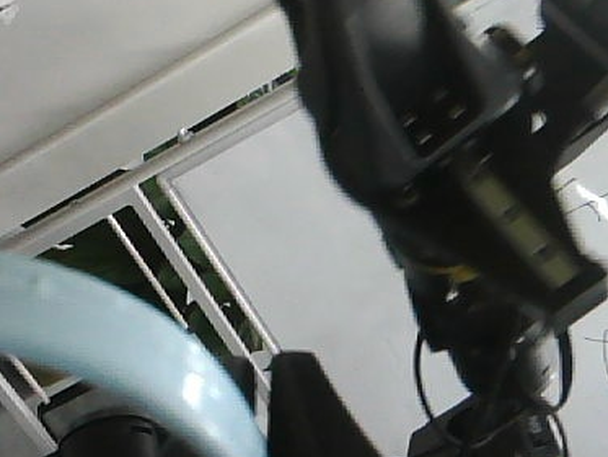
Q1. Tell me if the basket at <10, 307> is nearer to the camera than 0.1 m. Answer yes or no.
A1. yes

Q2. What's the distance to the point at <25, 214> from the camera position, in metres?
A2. Depth: 1.489 m.

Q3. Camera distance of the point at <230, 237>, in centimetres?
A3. I'd say 121.8 cm.

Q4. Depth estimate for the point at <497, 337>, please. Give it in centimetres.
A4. 40.0 cm from the camera.

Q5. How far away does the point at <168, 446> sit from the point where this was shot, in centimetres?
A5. Somewhere near 8.8 cm.

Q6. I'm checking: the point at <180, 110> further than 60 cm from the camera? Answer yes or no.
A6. yes

